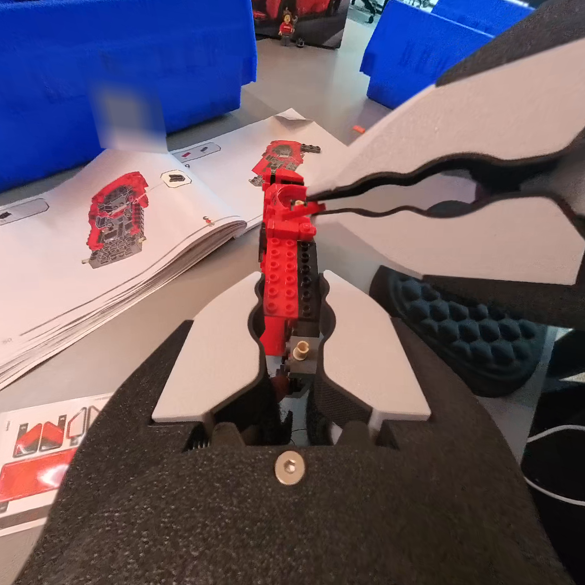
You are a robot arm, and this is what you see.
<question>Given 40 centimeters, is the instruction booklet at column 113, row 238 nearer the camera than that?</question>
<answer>yes</answer>
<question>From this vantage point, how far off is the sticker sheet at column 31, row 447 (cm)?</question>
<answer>Close to 12.8 centimeters.</answer>
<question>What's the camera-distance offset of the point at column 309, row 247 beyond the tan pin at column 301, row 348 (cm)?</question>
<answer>It's 3.3 centimeters deeper.</answer>
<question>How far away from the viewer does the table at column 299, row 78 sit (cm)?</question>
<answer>Close to 38.9 centimeters.</answer>
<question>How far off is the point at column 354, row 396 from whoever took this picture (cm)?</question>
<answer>Roughly 6.7 centimeters.</answer>
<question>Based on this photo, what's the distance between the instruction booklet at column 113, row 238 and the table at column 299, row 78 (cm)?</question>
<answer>They're about 38.0 centimeters apart.</answer>
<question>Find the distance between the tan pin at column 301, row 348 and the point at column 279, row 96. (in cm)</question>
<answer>roughly 38.6 centimeters</answer>
